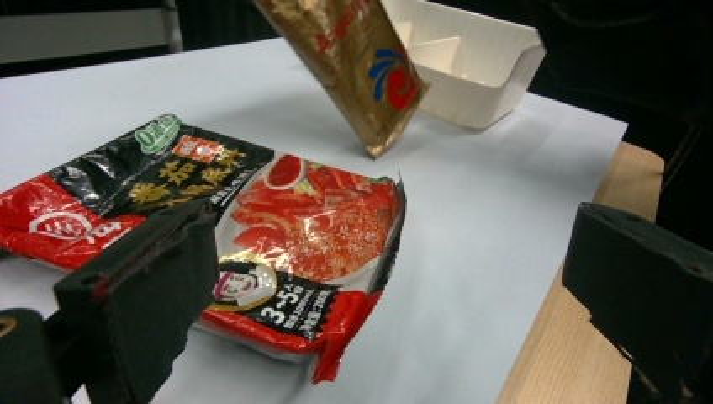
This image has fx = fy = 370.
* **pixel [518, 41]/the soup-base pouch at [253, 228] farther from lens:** pixel [518, 41]
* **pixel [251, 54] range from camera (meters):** 0.507
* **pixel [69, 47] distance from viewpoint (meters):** 1.415
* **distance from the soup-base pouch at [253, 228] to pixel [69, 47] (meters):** 1.739
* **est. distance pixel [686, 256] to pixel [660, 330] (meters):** 0.014
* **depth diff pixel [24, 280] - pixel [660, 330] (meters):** 0.116
